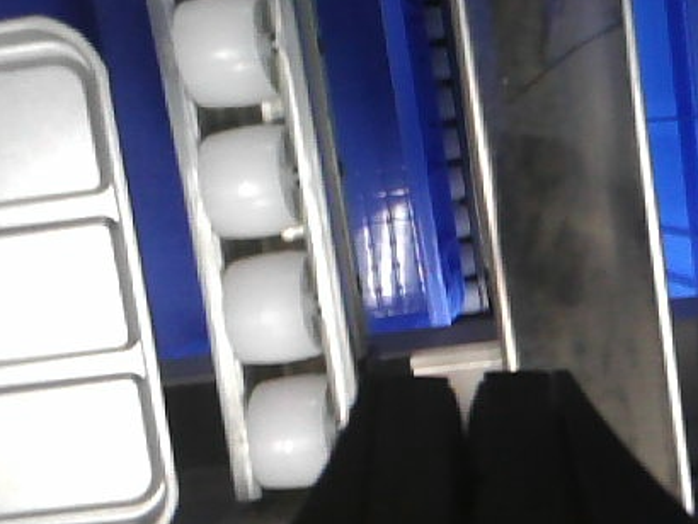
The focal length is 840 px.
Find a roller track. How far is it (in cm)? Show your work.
Pixel: (244, 179)
Opposite edges: (178, 162), (320, 136)
Size in the image = sqrt((320 - 178)^2 + (162 - 136)^2) = 144 px
True size ≈ 4.1 cm
Distance = focal length * true size / size in the image = 840 * 4.1 / 144 = 23.9 cm
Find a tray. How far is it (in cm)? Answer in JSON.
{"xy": [14, 298], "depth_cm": 22.9}
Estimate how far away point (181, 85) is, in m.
0.226
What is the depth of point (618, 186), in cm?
20.1
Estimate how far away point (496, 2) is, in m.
0.210
